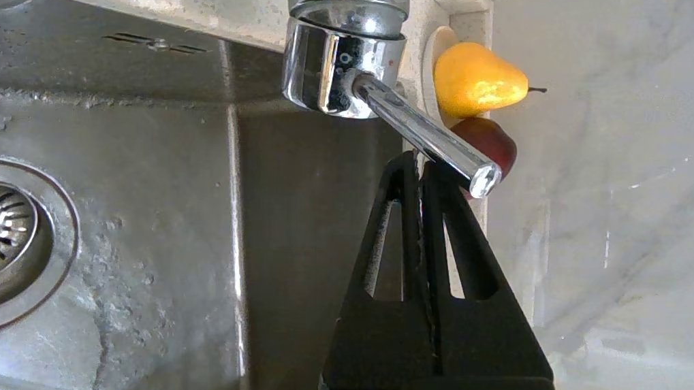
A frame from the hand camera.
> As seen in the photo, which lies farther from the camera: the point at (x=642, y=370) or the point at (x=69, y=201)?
It would be the point at (x=642, y=370).
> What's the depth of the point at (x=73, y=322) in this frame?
It's 39.2 cm away.
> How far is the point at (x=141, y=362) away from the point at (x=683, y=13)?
Looks like 65.1 cm.
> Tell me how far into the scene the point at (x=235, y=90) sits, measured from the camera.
42.9 cm or so.
